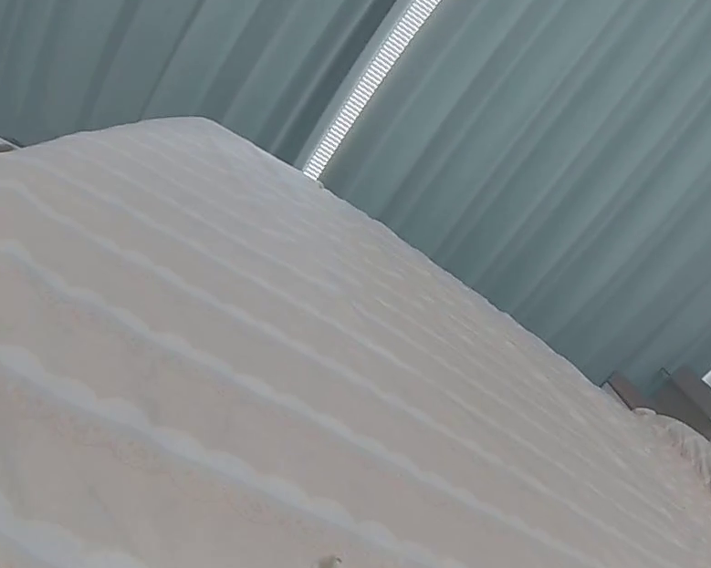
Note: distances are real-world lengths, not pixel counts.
* **Euclidean distance pixel [86, 284] to pixel [602, 366]:** 1.865m.
* **pixel [669, 464] to pixel [673, 328] dist:** 0.822m.
* **nearer the camera, pixel [673, 328] or pixel [520, 101]:** Pixel [520, 101].
* **pixel [86, 284] observed depth:** 0.271m.
